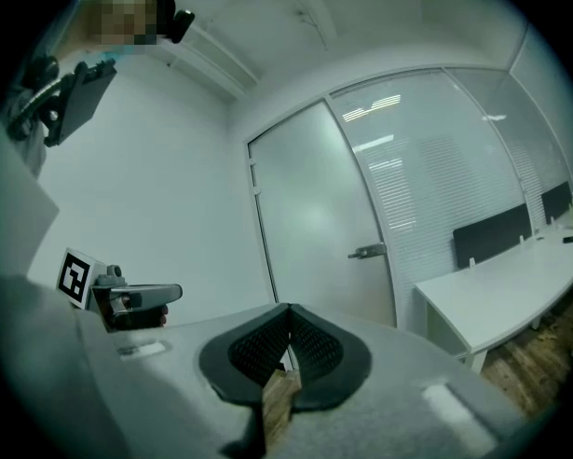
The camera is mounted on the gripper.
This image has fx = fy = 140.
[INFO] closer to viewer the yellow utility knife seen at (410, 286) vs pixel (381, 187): Not in view.
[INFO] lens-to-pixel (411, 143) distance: 63.4 centimeters.
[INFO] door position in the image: (313, 217)
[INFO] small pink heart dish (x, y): Not found.
